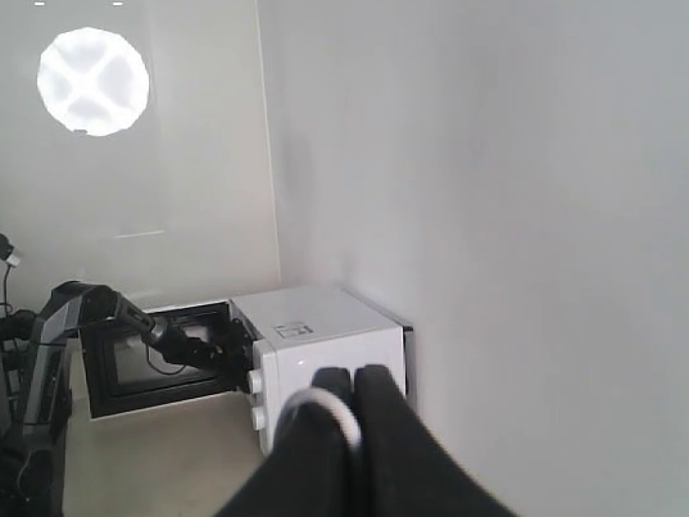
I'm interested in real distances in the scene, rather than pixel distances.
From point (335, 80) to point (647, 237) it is 3 feet.
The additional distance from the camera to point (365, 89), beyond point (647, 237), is 2 feet.
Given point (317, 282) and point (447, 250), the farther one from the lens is point (317, 282).
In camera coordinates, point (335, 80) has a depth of 5 feet.
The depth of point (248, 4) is 7 feet.
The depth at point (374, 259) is 5 feet.
